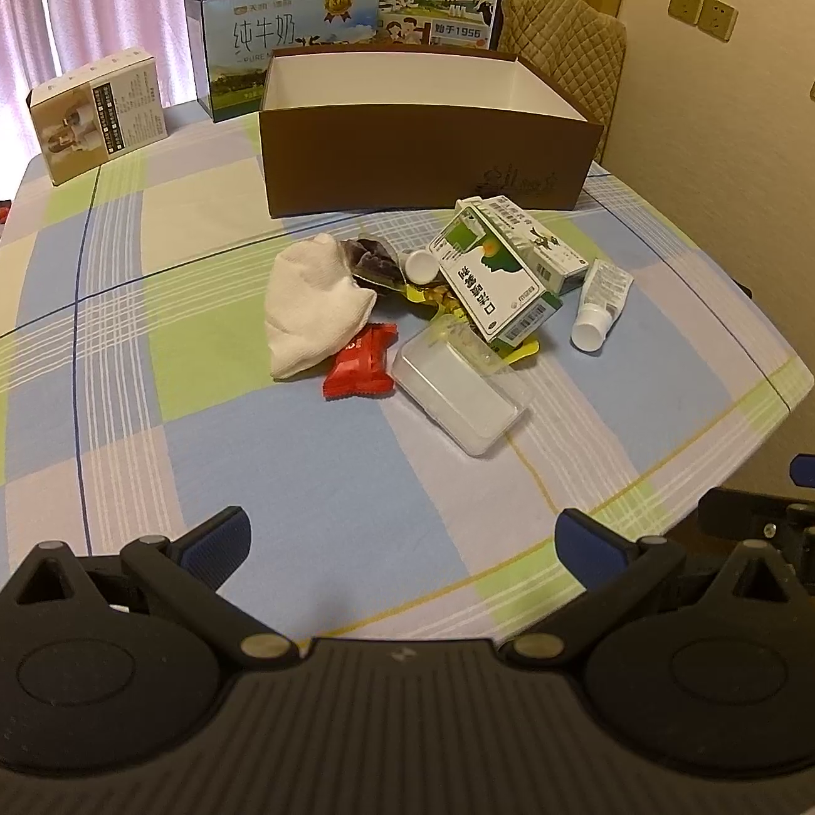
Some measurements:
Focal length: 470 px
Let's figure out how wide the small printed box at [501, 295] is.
5 centimeters
